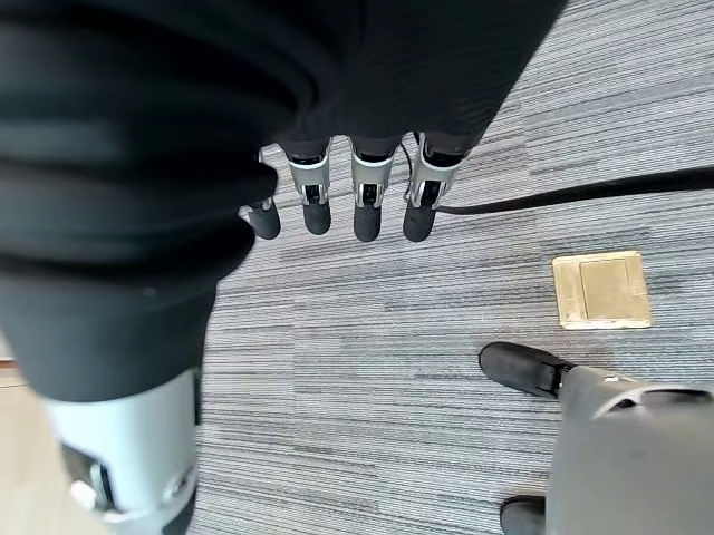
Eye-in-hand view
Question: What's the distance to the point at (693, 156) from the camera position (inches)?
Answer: 18.3 in.

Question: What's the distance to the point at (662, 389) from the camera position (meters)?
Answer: 0.177 m.

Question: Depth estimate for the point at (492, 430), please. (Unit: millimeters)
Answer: 533 mm.

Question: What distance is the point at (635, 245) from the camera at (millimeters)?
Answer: 477 mm.

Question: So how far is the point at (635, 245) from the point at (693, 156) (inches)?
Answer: 5.5 in.

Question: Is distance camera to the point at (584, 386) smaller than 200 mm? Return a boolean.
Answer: False

